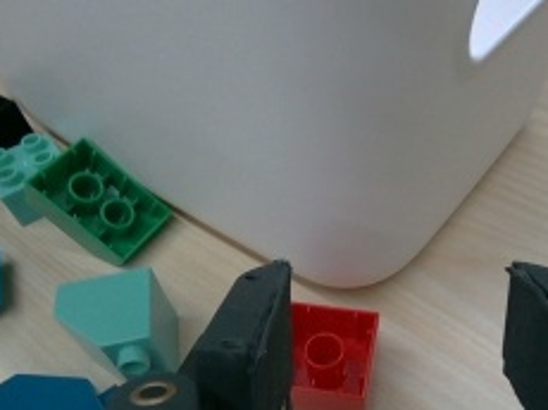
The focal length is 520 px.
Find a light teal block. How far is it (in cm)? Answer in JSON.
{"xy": [8, 165], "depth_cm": 23.3}
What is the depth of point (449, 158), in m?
0.173
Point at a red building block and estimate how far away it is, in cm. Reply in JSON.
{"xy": [332, 332], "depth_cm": 17.8}
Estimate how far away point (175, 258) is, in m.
0.220
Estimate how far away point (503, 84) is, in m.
0.182
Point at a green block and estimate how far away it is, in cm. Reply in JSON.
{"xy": [82, 191], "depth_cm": 21.9}
